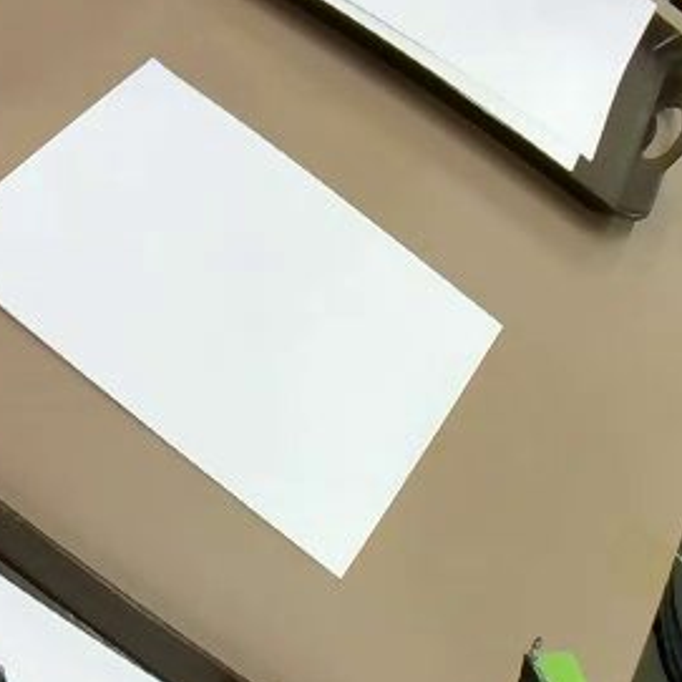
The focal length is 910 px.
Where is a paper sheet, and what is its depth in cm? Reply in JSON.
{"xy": [257, 323], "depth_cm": 52.9}
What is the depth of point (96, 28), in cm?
58.2
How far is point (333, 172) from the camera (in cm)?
58.9
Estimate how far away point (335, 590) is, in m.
0.481
